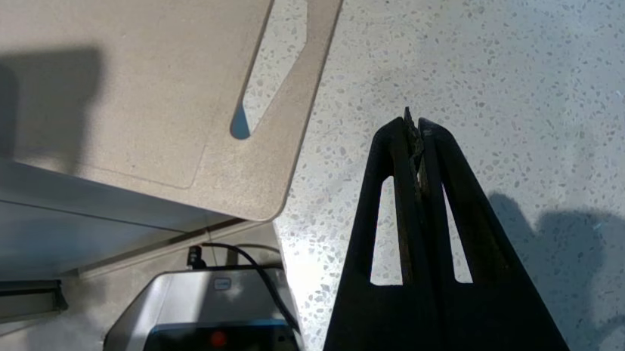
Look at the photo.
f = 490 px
Range to the spot at (307, 253) in m?

Approx. 0.298m

closer to camera: the spot at (557, 296) or the spot at (261, 101)?

The spot at (557, 296)

How far does the camera sit from the spot at (515, 140) in m?

Approx. 0.285m

How far into the scene is the spot at (138, 112), counting from the camera in m?

Approx. 0.307m

